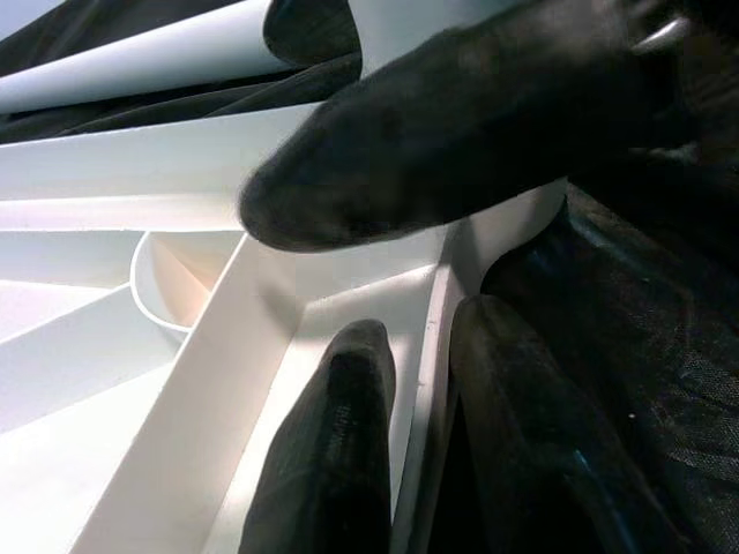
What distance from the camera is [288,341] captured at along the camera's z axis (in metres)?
0.144

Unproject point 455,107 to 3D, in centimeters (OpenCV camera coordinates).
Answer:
(1.1, -2.2, 6.1)

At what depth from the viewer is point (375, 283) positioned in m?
0.139

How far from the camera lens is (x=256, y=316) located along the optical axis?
5.16 inches

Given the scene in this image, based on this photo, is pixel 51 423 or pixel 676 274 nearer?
pixel 676 274

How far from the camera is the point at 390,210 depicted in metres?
0.074

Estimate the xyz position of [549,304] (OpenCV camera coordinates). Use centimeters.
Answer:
(4.5, 0.7, 12.0)

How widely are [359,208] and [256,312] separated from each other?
68 millimetres

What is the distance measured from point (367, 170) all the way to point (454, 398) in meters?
0.055

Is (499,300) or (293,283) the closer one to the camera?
(499,300)

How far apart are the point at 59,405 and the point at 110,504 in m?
0.091

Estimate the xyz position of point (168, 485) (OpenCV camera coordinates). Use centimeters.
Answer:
(-4.4, 4.4, 9.8)

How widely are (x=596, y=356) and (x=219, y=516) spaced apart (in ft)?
0.314

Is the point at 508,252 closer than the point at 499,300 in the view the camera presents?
No

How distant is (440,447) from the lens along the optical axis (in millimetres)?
90

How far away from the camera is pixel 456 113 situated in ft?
0.202

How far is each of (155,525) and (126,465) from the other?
1.5 centimetres

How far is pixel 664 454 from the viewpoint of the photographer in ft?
0.295

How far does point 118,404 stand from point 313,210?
4.72 inches

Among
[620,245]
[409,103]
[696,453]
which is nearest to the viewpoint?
[409,103]

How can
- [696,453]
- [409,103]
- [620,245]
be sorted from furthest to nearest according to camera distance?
[620,245] > [696,453] > [409,103]

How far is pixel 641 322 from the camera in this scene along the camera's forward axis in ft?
0.354

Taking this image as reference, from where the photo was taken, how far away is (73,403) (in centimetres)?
15.8
